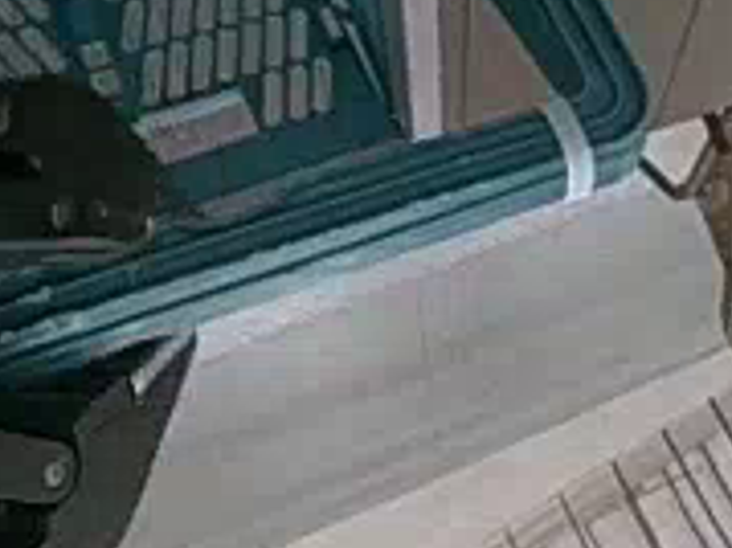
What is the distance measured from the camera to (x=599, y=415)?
12.960 feet

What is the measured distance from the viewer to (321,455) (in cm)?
319.2

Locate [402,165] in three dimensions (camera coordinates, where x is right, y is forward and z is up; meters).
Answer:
(0.006, 0.143, 0.017)

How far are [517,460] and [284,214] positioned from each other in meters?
3.918

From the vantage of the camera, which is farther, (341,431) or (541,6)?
(341,431)

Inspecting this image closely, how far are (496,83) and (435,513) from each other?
3.544m

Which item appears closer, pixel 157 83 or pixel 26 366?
pixel 26 366

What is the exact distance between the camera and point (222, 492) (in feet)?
10.339

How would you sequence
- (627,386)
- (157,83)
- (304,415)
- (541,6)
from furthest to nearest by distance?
(627,386) > (304,415) > (157,83) > (541,6)

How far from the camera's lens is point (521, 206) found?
0.144 metres

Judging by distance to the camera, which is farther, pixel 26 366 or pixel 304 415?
pixel 304 415

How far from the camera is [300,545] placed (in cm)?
367.7

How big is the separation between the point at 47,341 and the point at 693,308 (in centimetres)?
349.4

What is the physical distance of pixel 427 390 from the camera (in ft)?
10.144

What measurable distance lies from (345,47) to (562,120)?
0.749 feet

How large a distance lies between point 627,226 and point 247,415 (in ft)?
4.242

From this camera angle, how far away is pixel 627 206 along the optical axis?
2565mm

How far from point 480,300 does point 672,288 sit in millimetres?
871

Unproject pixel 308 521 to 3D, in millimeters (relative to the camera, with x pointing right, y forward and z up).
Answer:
(-209, 3567, -972)

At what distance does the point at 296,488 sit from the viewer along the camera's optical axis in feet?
10.957

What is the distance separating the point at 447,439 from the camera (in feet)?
11.460

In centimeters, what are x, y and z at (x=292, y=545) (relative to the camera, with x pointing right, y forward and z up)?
(-27.9, 366.3, -109.5)

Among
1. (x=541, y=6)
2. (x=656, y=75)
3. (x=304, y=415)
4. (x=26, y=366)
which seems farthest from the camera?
(x=304, y=415)
